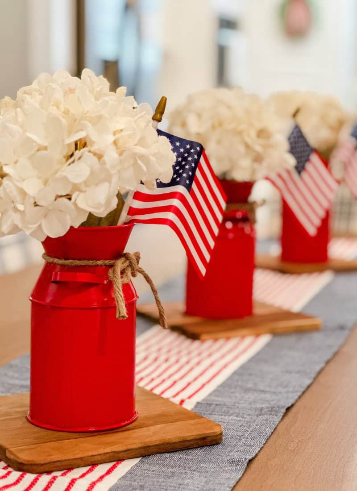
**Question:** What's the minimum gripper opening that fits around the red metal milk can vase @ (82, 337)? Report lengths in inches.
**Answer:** Around 3.9 inches

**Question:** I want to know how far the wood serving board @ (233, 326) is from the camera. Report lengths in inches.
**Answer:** Around 61.4 inches

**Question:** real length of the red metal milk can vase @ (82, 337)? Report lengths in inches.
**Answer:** Around 7.7 inches

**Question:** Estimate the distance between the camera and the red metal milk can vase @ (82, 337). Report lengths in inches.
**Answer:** Around 43.6 inches

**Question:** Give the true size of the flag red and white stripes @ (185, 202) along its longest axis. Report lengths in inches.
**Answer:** Around 5.8 inches

